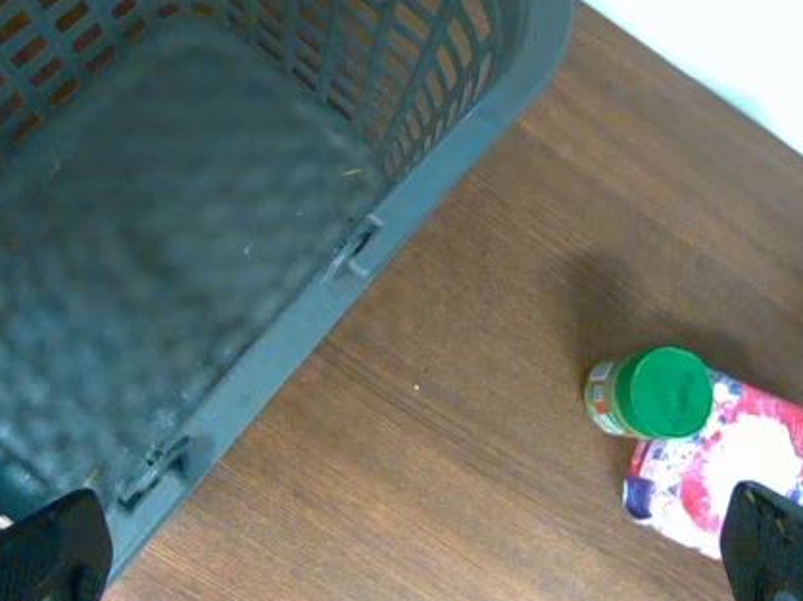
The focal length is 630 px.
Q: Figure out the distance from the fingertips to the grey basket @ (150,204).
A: approx. 0.440 m
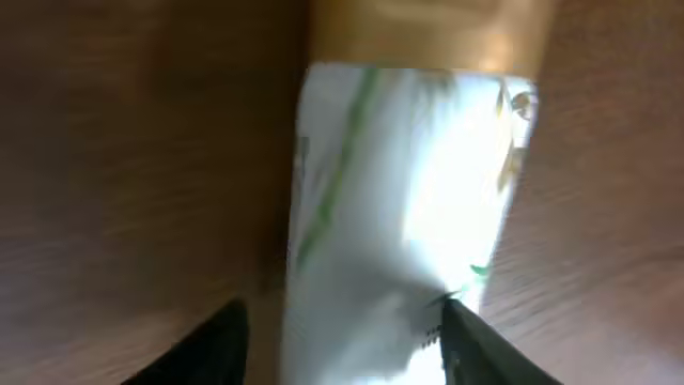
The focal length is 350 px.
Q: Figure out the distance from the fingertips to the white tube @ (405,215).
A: approx. 0.036 m
